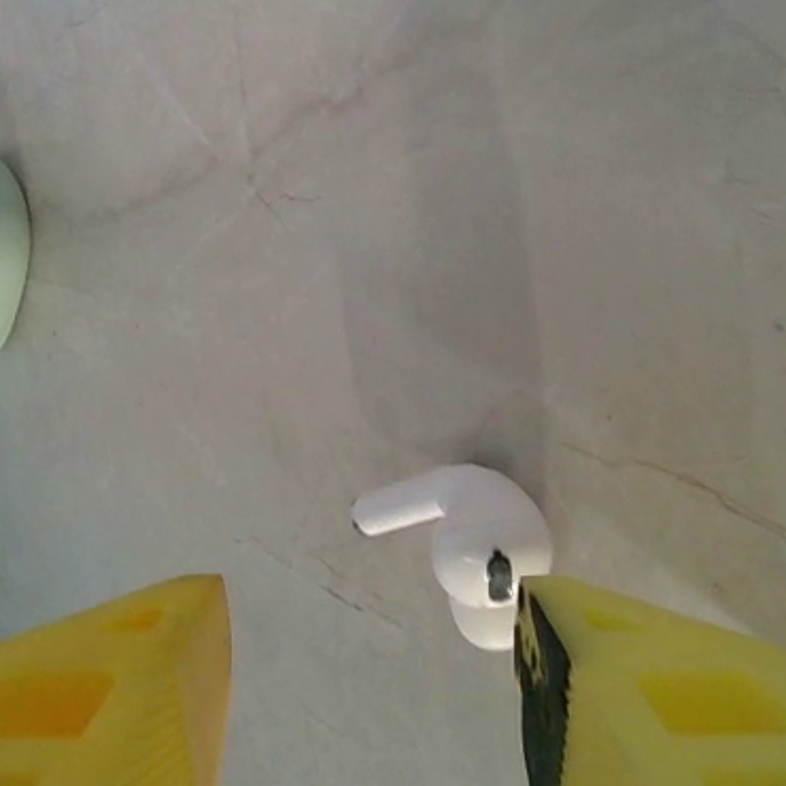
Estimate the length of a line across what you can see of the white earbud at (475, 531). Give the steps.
Real span ≈ 1.5 cm
Endpoints: (435, 572), (519, 488)
Span in the image = √((519 − 435)² + (572 − 488)²) = 119 px
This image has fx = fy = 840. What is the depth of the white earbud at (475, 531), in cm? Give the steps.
Distance = focal length × real span / span in the image = 840 × 1.5 / 119 = 10.6 cm
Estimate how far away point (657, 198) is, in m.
0.093
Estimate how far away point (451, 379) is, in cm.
11.7
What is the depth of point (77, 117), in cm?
17.1
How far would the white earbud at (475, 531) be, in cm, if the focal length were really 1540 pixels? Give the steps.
Distance = focal length × real span / span in the image = 1540 × 1.5 / 119 = 19.4 cm
